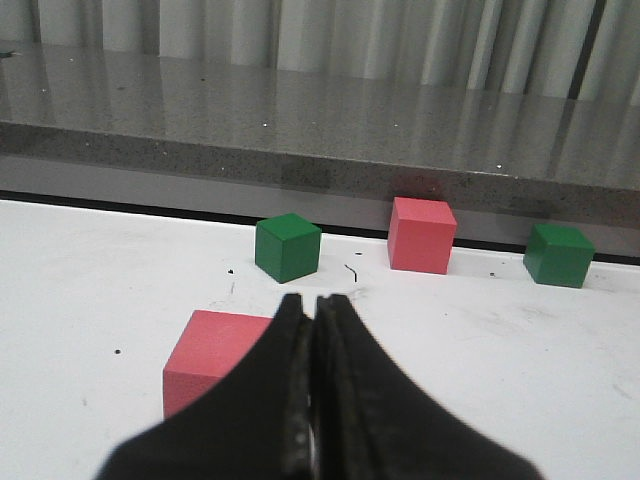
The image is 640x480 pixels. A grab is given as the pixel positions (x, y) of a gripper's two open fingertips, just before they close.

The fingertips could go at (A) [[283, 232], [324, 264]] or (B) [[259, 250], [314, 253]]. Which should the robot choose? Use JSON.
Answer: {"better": "A", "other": "too_narrow"}

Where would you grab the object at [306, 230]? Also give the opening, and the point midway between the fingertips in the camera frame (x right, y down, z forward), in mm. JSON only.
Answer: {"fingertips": [[244, 249], [329, 254]], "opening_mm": 87, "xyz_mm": [-34, 35, 499]}

